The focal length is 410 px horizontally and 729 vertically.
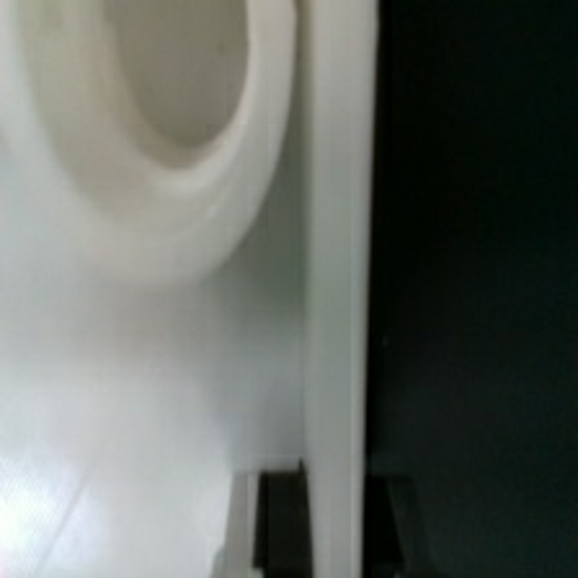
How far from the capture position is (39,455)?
0.250ft

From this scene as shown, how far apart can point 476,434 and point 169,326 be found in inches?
2.67

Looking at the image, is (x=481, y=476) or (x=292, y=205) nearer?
(x=292, y=205)

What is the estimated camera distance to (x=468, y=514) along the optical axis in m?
0.096

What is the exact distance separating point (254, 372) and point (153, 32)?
3.8 centimetres

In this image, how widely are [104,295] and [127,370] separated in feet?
0.039

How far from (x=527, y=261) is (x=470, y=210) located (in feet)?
0.047

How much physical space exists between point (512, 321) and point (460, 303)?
0.039ft

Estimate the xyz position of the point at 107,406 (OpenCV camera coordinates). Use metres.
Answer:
(-0.034, 0.013, 0.075)

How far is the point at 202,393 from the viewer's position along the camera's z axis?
0.246 feet

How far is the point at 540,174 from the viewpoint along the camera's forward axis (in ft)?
0.266

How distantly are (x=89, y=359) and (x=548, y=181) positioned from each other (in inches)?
3.57

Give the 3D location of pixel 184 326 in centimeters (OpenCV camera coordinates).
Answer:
(-2.0, 0.4, 7.3)

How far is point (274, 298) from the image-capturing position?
0.238 feet

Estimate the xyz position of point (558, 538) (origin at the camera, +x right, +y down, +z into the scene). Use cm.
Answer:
(6.5, 3.5, 9.9)

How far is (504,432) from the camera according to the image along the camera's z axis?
0.303 feet

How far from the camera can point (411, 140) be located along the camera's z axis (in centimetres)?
7.5

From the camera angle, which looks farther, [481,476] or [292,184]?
[481,476]

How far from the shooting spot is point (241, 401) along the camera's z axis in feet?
0.249

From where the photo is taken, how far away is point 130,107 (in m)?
0.073
